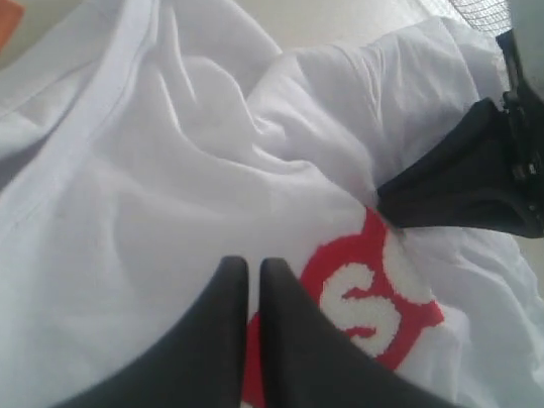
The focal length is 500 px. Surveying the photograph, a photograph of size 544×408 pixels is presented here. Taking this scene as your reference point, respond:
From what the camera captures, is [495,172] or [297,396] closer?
[297,396]

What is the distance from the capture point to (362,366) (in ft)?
0.233

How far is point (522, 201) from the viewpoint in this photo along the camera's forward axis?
0.657ft

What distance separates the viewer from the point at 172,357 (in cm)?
7.2

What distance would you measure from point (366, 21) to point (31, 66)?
0.216 meters

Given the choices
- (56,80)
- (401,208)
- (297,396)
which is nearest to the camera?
(297,396)

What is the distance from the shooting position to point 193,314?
87 mm

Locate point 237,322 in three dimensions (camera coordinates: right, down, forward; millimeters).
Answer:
(-6, 21, 87)

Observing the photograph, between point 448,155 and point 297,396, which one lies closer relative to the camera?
point 297,396

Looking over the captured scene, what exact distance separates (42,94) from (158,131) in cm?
4.3

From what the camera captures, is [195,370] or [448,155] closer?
[195,370]

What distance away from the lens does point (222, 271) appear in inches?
4.05

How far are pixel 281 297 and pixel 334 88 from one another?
0.160 metres

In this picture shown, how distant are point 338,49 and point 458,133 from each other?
0.220ft

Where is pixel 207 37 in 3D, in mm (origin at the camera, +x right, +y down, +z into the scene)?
(-29, -74, 219)

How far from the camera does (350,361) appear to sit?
0.072m

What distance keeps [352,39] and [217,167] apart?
153mm

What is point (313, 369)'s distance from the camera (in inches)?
2.72

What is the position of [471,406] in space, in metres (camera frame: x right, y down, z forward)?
(0.103, 0.104, 0.264)

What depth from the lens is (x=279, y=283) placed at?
100mm

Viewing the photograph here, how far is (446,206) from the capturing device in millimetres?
217

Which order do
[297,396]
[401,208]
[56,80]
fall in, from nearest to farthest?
[297,396], [56,80], [401,208]
